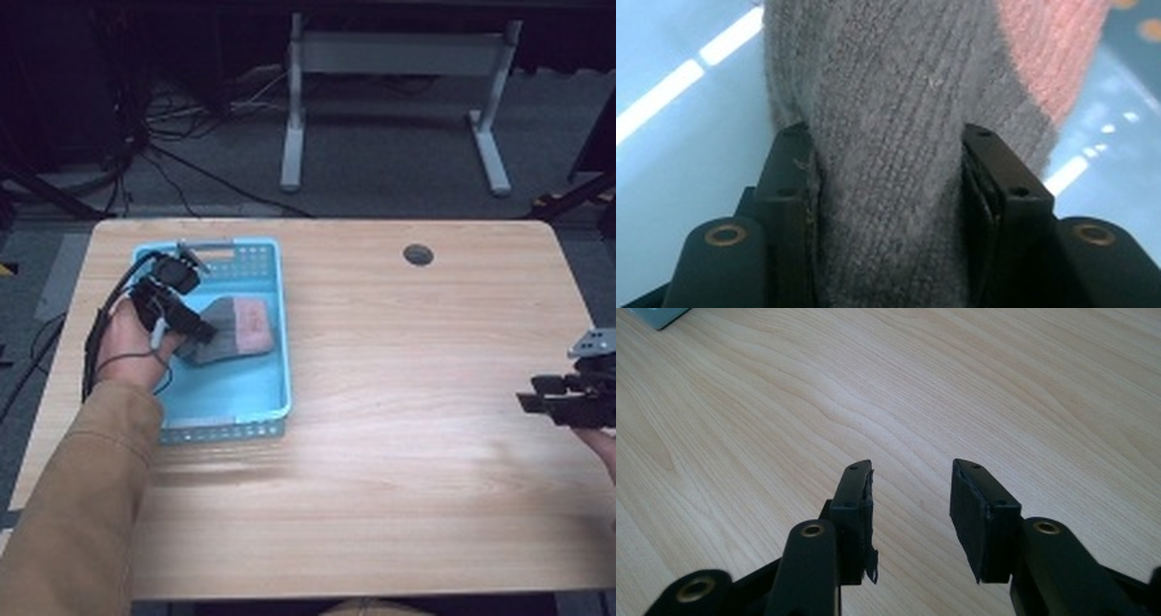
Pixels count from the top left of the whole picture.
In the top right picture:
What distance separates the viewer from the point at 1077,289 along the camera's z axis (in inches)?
2.59

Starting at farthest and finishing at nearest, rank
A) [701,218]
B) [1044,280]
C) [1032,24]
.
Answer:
[701,218]
[1032,24]
[1044,280]

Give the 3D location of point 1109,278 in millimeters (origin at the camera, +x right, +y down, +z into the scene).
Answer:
(30, 17, 67)

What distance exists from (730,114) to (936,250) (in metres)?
0.093

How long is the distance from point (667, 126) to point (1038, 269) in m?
0.121

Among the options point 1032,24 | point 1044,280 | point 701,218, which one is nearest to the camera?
point 1044,280

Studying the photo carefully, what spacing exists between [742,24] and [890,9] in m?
0.075

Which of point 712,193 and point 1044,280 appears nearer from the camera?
point 1044,280

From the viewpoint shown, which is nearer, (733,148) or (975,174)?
(975,174)

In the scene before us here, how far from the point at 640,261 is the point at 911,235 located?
0.328ft

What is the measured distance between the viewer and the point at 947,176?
93 millimetres

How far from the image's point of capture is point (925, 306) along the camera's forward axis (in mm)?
86

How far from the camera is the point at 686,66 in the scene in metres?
0.151

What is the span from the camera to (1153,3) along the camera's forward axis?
0.152 m

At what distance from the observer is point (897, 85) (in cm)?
9.6

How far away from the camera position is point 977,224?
8.7 cm

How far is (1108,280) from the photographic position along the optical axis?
0.066m

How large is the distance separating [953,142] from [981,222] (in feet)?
0.060

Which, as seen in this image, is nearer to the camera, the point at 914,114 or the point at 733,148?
the point at 914,114

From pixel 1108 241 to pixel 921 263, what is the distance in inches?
1.23

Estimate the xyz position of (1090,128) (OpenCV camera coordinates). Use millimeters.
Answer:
(72, -9, 174)

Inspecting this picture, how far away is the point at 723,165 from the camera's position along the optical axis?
15.0cm

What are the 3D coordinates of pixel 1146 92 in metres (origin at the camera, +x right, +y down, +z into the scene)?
(0.093, -0.022, 0.177)
